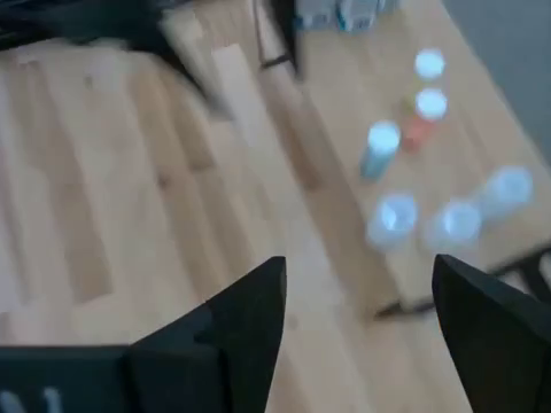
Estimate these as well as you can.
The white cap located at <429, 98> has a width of 2.7 cm.
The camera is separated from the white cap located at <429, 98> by 32.3 cm.
